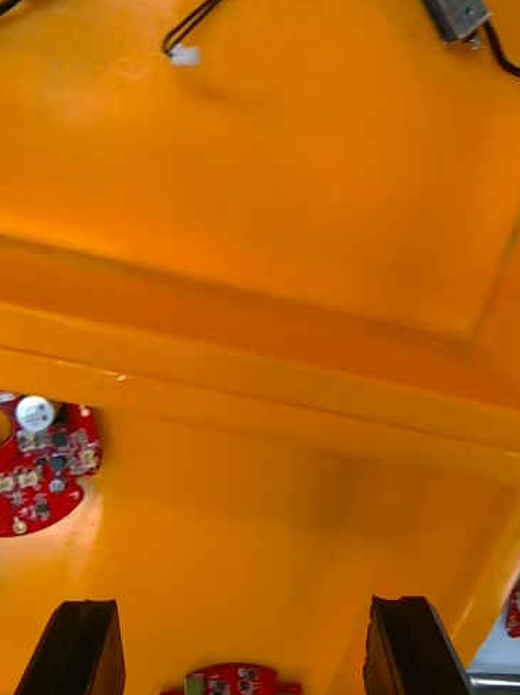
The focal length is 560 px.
what depth is the spot at (190,647) at
Report lengths in m. -> Its depth is about 0.312 m.
If I drew a straight line from the spot at (190,647) to the spot at (211,287), how long would it be (m)? -> 0.210 m
Guess how far the spot at (211,287) is from the lens. Report lengths in m. -> Close to 0.239 m.
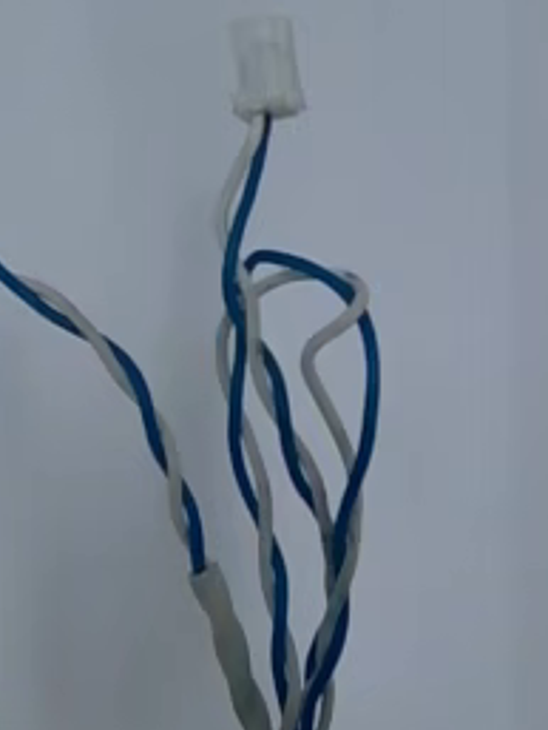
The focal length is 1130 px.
what depth is the spot at (112,441) at
Report lengths in m. -> Its depth is about 0.177 m.
If I drew a straight line from the spot at (55,313) to the spot at (112,441), how long would it be (m)? -> 0.022 m
Guess how far the spot at (376,526) is from the lens. Report lengths in m. -> Close to 0.175 m.
